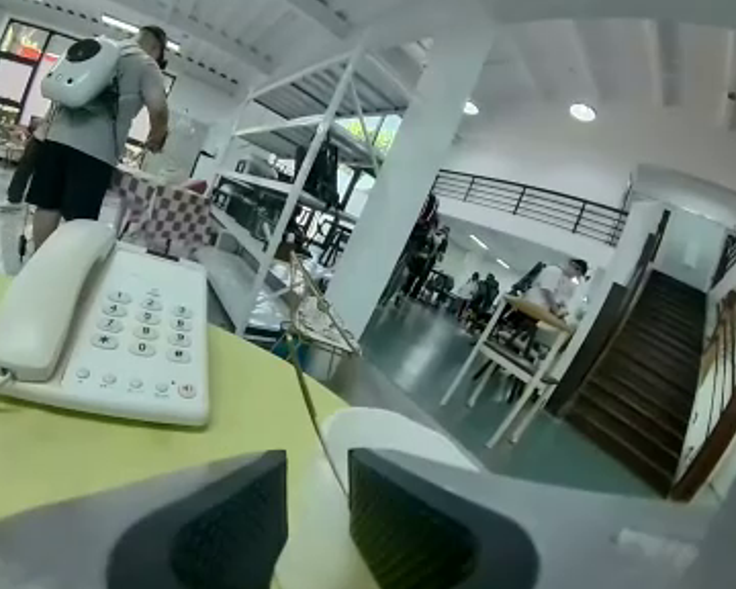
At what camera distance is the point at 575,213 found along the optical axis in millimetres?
4786

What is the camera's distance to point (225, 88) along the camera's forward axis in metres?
4.183

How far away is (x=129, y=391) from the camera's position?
0.506 feet

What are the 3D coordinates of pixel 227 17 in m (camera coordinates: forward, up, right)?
(2.651, 3.336, -1.507)

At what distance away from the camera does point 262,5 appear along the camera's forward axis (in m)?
2.348

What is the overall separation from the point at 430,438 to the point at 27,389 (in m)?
0.238

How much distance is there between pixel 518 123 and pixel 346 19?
15.177 ft

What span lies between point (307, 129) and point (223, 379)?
1.788 meters

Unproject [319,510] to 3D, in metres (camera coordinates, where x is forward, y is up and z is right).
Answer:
(0.108, -0.087, -0.016)

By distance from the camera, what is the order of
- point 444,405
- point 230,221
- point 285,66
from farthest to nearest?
point 285,66 > point 230,221 > point 444,405

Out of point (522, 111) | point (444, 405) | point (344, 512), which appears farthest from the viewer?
point (522, 111)

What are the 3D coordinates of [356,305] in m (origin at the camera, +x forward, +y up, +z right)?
(1.807, -0.066, -0.064)

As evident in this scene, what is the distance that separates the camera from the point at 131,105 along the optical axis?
1078mm

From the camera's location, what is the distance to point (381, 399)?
159.5 centimetres

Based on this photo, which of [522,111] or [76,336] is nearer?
[76,336]

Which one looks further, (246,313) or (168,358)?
(246,313)

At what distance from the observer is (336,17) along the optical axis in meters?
2.281

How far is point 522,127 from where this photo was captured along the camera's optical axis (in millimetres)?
5528

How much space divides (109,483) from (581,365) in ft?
10.158

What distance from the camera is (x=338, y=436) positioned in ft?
0.460

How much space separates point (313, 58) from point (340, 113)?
4.243 feet

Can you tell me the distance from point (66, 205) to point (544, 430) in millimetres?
3291

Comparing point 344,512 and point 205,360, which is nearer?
point 344,512
